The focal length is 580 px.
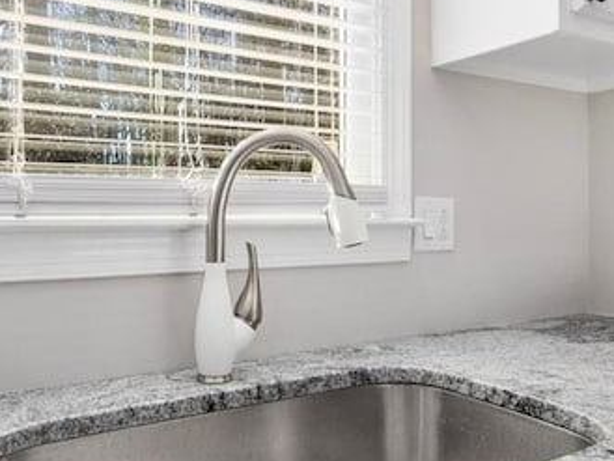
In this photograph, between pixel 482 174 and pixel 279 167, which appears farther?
pixel 482 174

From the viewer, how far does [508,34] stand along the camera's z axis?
117 centimetres

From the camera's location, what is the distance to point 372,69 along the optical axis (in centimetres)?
125

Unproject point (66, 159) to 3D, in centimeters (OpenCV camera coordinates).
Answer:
(-39, -11, 91)

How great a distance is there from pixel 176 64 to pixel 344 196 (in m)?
0.40

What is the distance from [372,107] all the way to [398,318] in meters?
0.45

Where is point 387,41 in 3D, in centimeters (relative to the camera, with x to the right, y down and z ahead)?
(16, -39, 125)

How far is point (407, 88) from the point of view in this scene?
127cm

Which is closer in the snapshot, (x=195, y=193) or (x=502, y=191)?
(x=195, y=193)

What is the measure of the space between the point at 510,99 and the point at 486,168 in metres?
0.19

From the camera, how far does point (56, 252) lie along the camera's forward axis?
0.85 m

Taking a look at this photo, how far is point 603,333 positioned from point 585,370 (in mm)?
408

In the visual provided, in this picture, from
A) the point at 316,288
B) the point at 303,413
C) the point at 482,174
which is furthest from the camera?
the point at 482,174

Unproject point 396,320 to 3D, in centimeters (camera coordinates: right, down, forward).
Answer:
(18, 19, 126)

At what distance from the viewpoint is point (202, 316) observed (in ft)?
2.84

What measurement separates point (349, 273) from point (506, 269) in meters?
0.48

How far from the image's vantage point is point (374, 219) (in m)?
1.20

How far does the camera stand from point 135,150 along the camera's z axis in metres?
0.97

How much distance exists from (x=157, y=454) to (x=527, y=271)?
1055 mm

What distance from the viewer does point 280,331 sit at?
42.7 inches

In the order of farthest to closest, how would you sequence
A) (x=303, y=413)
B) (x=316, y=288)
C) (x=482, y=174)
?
(x=482, y=174), (x=316, y=288), (x=303, y=413)

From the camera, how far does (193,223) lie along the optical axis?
0.96 m

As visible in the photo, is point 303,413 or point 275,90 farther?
point 275,90
